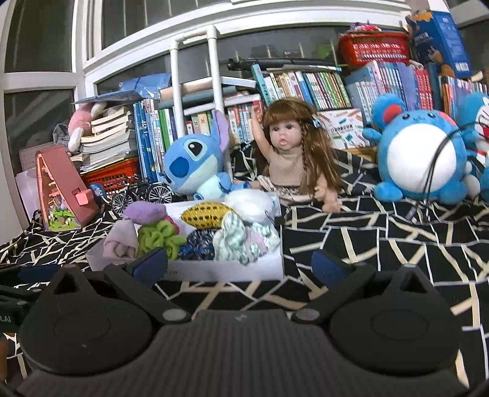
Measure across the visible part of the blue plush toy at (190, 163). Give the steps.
True span ≈ 13.1 cm
Endpoints: (165, 172), (222, 152)
Span in pixels = √((222 - 165)² + (172 - 152)²) = 60 px
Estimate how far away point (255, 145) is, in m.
0.531
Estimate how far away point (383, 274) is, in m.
0.072
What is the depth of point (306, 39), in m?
0.672
